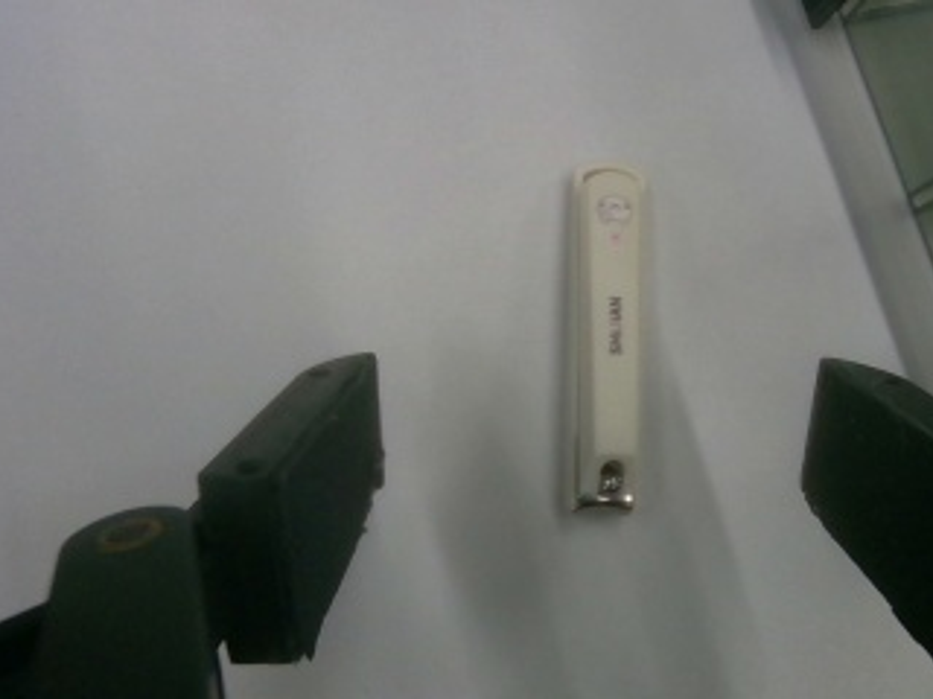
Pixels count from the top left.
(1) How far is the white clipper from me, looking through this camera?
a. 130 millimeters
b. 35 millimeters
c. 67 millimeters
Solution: a
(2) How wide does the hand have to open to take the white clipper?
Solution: 13 millimeters
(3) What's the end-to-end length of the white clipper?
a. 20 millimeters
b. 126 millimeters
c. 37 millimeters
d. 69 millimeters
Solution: d
